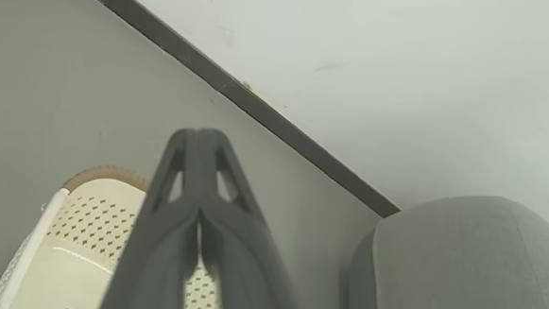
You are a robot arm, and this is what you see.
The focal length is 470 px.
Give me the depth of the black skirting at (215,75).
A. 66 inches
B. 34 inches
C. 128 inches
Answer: B
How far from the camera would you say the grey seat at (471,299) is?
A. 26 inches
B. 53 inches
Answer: A
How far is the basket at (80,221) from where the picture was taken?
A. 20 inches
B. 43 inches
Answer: A
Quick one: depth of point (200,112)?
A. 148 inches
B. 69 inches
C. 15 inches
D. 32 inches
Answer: D
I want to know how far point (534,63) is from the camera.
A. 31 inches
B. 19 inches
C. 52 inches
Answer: A
